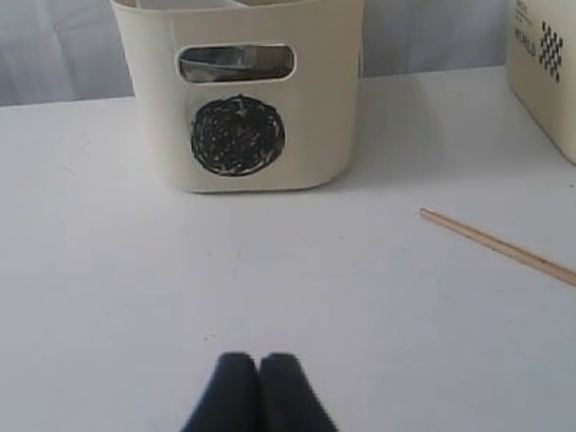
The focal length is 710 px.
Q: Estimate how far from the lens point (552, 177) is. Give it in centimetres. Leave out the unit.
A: 52.7
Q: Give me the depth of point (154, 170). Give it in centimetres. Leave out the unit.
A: 57.2
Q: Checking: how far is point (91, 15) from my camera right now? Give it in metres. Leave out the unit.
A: 0.734
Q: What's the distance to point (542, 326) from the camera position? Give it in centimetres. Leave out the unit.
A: 39.0
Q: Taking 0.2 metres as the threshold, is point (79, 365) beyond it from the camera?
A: yes
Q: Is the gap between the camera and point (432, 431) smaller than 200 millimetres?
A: no
